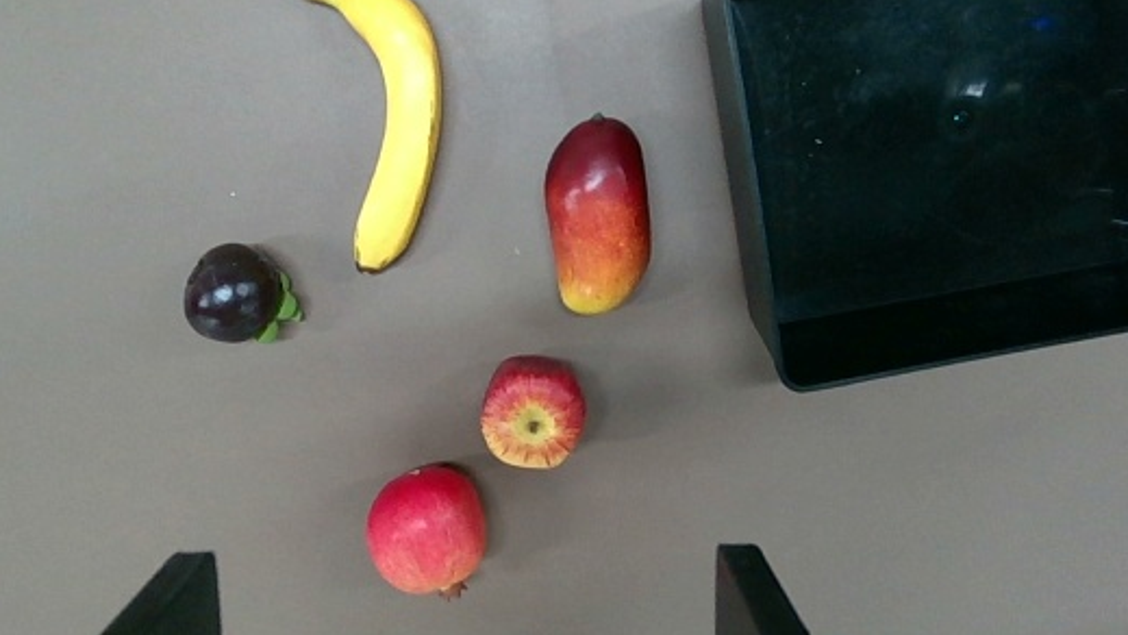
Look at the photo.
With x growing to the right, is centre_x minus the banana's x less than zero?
no
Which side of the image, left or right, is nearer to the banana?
left
